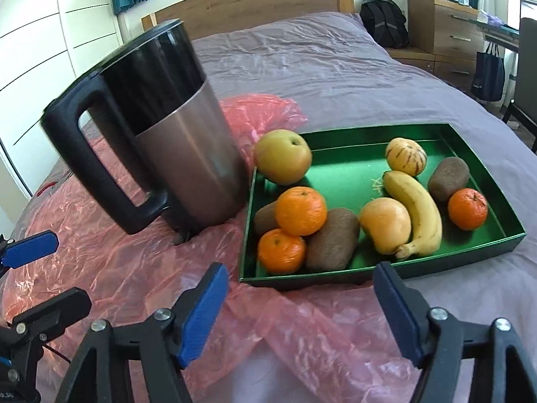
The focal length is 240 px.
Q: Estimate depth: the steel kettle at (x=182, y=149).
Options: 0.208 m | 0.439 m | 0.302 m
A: 0.208 m
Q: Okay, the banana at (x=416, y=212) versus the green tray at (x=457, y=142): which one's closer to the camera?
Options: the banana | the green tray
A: the banana
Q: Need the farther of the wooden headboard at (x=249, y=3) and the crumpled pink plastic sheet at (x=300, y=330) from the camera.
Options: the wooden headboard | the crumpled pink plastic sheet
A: the wooden headboard
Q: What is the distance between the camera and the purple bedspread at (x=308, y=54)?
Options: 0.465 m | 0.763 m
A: 0.763 m
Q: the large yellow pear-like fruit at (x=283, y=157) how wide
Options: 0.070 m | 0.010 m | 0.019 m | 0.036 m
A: 0.070 m
